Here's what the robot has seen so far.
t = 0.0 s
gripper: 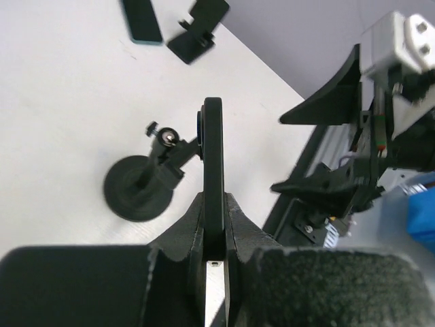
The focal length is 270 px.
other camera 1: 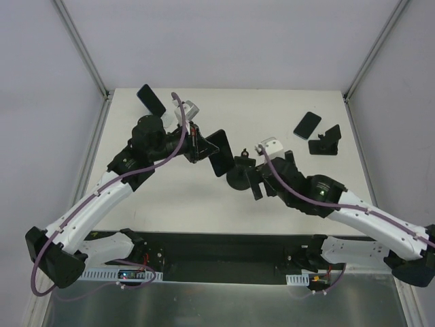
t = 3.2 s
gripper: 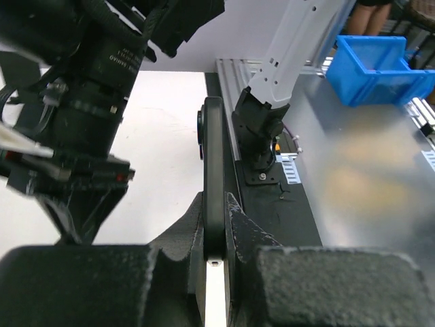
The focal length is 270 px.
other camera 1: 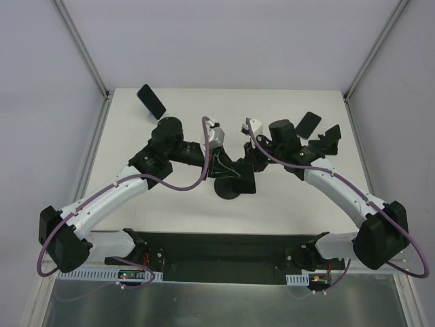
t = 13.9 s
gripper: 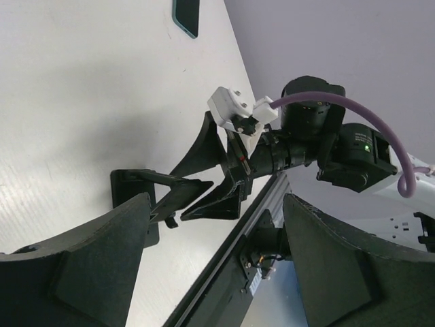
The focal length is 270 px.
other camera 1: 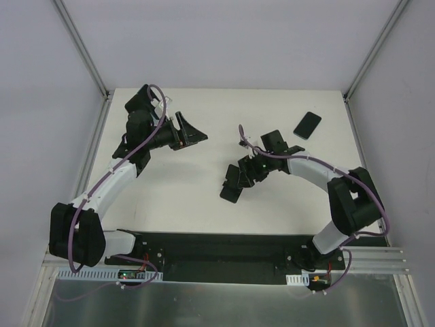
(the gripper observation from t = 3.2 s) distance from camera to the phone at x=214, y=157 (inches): 4
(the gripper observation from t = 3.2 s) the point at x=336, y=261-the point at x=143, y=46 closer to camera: point at x=336, y=261
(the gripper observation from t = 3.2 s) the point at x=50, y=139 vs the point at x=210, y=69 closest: point at x=50, y=139
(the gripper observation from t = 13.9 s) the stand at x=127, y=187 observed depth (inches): 15
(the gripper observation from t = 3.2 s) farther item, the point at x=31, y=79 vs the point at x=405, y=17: point at x=405, y=17
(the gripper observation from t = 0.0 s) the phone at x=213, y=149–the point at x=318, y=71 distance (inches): 28
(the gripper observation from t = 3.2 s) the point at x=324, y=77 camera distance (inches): 30
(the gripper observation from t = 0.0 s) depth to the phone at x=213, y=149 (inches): 4
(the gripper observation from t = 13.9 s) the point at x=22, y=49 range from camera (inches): 11
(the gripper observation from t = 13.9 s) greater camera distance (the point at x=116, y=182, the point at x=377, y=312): point at x=116, y=182
